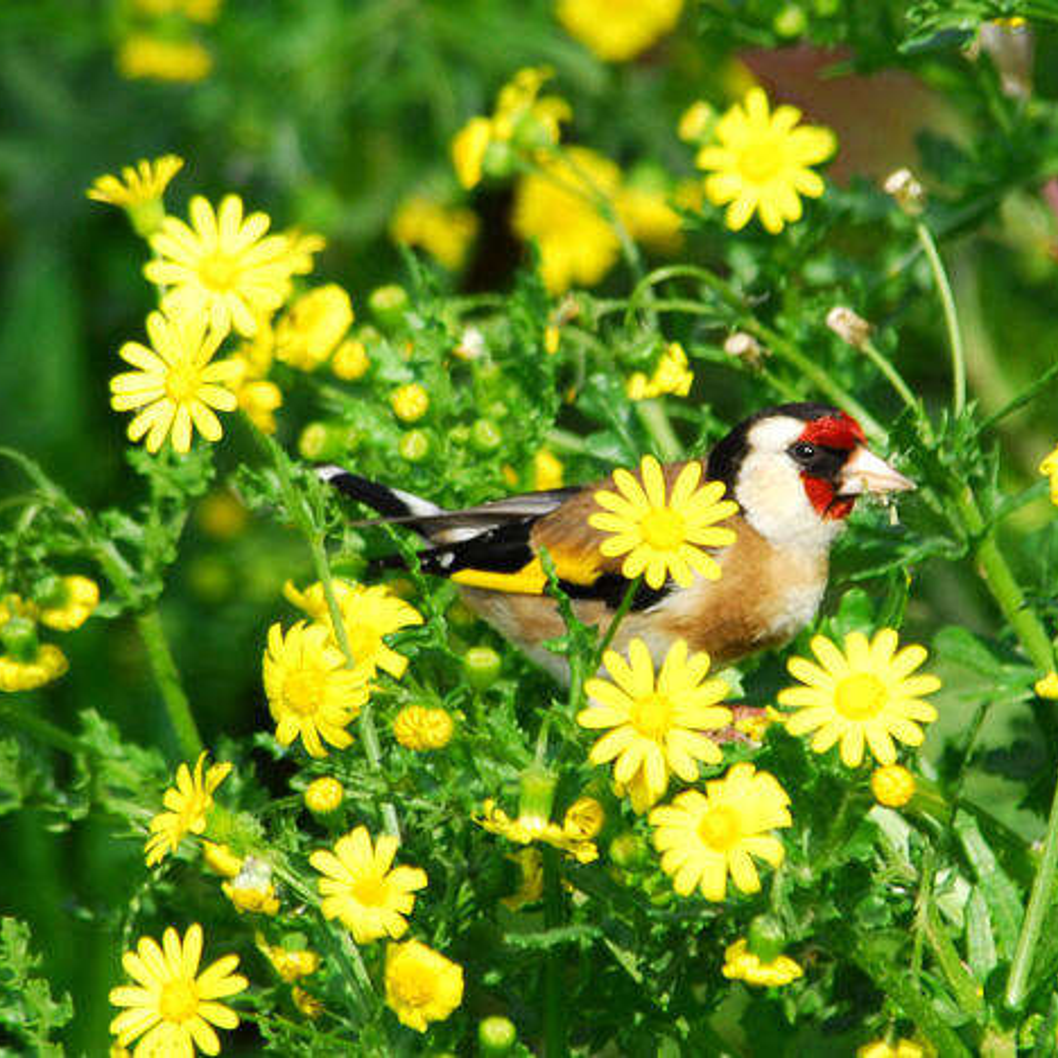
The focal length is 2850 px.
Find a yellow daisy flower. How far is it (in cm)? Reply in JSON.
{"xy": [654, 715], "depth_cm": 47.2}
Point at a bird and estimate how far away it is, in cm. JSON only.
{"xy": [706, 616], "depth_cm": 59.5}
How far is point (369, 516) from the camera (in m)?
0.58
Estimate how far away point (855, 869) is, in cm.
49.2
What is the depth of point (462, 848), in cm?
50.2
